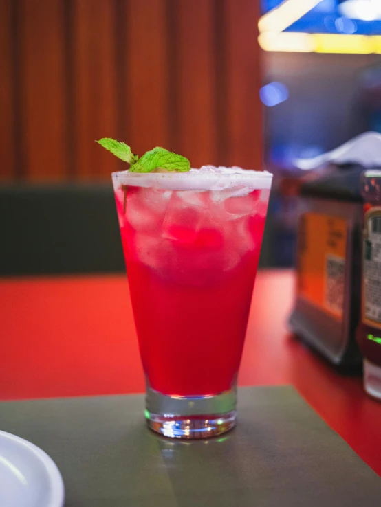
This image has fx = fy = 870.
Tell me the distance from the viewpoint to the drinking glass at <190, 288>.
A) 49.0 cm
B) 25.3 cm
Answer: A
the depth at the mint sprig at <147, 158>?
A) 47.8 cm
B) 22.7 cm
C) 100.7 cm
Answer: A
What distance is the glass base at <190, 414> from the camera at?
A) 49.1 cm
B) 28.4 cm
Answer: A
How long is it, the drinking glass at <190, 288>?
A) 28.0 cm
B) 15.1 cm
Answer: B
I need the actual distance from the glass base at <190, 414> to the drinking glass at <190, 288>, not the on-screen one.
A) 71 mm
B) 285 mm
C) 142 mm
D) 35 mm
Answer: A
